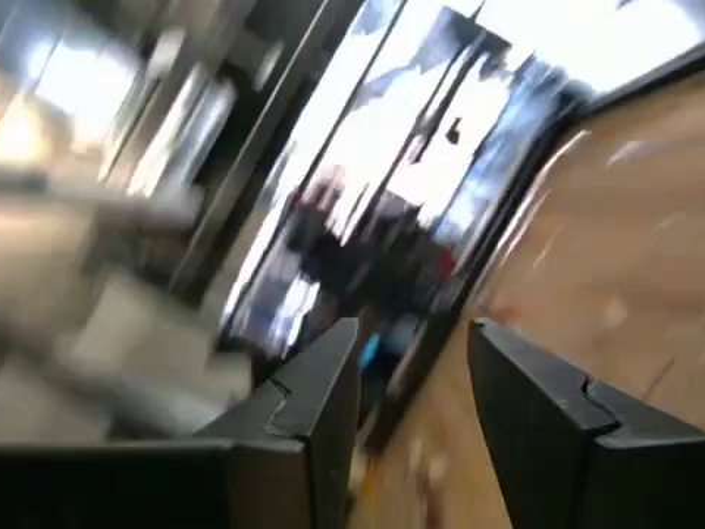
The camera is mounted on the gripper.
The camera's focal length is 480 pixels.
What's the camera depth reading for the spot at pixel (163, 188)? Roughly is fine.

around 2.9 metres

How far off is the spot at pixel (141, 58) from whoever took this picture? Roughly is fine.

around 2.8 metres

Is the spot at pixel (175, 378) more in the foreground than the spot at pixel (240, 102)?

yes

What depth does the camera see the spot at pixel (671, 152) at? Roughly is fine.

around 0.4 metres

Out of the spot at pixel (56, 202) and the spot at pixel (294, 94), which is closer in?

the spot at pixel (56, 202)

